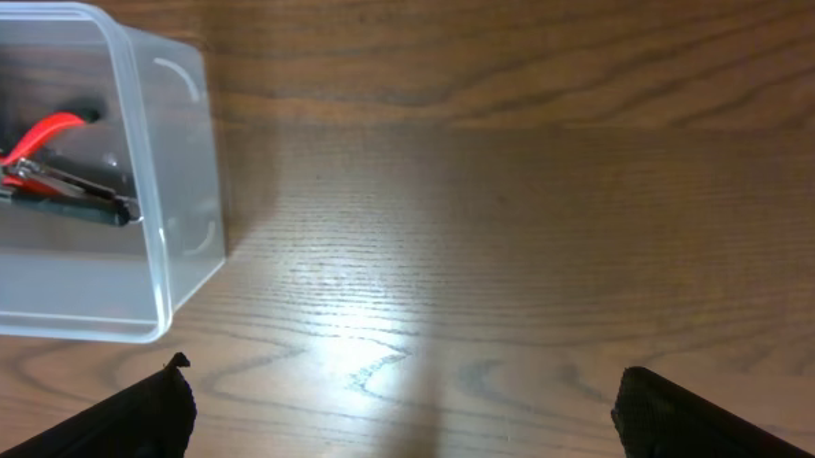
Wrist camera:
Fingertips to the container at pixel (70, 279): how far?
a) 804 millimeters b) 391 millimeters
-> b
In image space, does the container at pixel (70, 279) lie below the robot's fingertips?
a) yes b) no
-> b
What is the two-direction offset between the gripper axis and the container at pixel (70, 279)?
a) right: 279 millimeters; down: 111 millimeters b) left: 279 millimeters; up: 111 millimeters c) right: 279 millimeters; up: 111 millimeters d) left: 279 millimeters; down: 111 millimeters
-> d
